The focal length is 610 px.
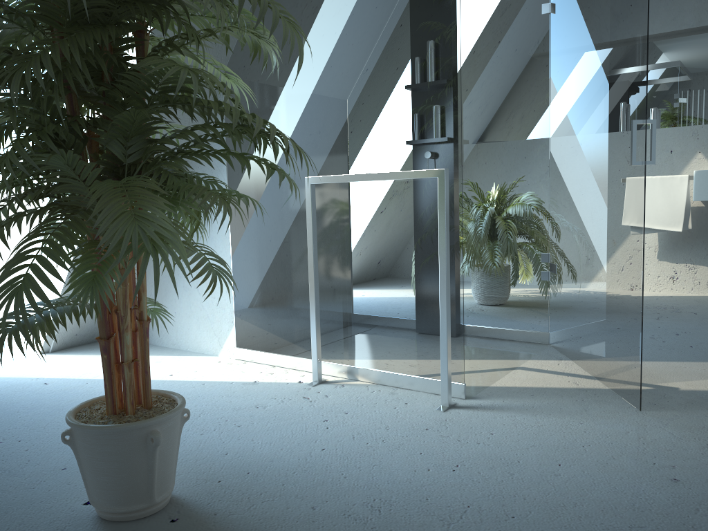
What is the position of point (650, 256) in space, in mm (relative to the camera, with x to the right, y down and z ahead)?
(2260, -71, 4677)

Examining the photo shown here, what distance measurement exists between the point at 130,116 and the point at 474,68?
2.31 m

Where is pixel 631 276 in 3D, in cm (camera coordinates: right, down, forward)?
(98, 4, 217)

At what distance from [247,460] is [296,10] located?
5.99 feet

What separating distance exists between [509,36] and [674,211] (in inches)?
83.2

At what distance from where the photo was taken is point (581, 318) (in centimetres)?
267

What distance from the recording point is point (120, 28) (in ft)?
4.43

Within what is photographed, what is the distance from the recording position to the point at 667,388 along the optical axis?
237cm

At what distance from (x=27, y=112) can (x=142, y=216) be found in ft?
1.38

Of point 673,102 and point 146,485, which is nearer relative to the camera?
point 146,485

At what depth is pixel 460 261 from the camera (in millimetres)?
2273

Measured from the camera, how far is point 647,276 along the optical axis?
4703 millimetres

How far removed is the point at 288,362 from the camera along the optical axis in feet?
9.23

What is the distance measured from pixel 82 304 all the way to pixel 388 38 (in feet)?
5.22

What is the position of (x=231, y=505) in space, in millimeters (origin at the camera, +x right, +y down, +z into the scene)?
(-311, 609, 1554)

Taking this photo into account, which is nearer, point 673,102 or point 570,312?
point 570,312

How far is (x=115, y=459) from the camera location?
144 cm

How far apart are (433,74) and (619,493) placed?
1508 mm

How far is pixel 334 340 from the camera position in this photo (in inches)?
105

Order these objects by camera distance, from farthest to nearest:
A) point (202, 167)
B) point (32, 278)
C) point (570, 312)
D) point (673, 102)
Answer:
point (673, 102), point (202, 167), point (570, 312), point (32, 278)

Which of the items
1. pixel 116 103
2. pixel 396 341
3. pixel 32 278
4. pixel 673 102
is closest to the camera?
pixel 32 278

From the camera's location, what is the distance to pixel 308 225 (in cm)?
251

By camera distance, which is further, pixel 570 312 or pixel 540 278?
pixel 540 278
